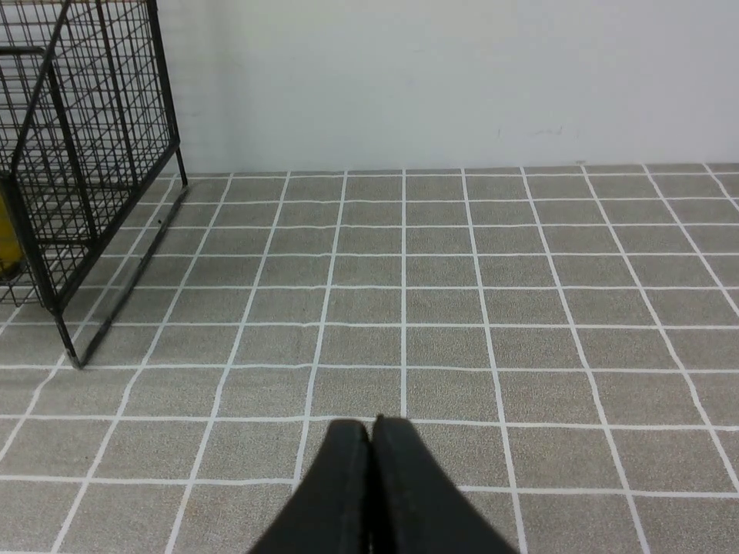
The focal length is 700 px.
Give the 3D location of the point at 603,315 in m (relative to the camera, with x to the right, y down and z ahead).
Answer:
(0.140, 0.023, 0.427)

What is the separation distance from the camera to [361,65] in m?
0.545

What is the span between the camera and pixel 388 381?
0.376m

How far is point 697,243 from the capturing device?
1.625ft

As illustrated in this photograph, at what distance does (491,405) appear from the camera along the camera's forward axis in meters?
0.363

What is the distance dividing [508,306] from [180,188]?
0.291 meters

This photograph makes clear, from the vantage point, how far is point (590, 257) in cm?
48.1

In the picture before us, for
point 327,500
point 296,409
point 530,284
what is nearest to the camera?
point 327,500

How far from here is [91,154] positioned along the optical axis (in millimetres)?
554

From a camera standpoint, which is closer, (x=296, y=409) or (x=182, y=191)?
(x=296, y=409)

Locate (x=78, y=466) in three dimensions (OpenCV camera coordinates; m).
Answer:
(-0.138, 0.090, 0.325)

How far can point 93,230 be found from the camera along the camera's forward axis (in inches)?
16.37

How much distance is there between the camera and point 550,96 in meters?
0.563

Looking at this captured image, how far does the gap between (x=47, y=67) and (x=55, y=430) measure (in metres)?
0.186

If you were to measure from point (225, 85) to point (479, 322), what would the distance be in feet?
0.945

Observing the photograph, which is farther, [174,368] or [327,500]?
[174,368]

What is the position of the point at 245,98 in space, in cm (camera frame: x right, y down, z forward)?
(-10.0, -14.4, 56.2)

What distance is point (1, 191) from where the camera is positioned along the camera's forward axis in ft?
1.042

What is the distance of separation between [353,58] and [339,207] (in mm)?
115

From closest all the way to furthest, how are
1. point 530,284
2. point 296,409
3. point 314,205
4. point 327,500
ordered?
point 327,500, point 296,409, point 530,284, point 314,205

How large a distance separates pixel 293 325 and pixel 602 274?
20.4 cm

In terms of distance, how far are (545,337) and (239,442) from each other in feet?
0.608

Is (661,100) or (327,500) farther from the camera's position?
(661,100)
